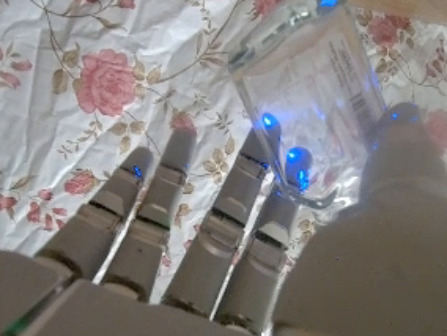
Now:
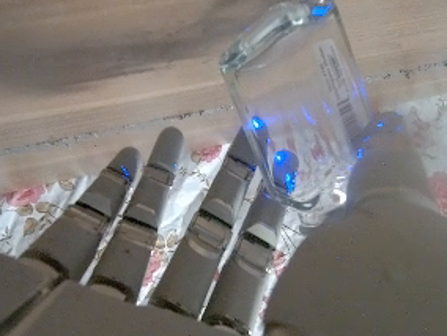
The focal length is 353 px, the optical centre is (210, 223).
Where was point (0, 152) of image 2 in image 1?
out of view
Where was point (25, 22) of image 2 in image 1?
out of view
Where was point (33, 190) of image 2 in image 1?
out of view
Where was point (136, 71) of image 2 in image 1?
out of view
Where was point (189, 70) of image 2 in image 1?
out of view
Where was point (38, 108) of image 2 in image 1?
out of view
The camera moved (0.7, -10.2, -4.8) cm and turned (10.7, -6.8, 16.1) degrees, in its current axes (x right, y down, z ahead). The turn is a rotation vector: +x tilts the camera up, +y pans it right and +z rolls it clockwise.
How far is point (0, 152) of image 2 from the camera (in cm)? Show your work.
Match in image 1: out of view, so can't triangulate
Depth: about 27.3 cm
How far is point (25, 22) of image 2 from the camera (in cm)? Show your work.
Match in image 1: out of view, so can't triangulate
Depth: about 11.7 cm
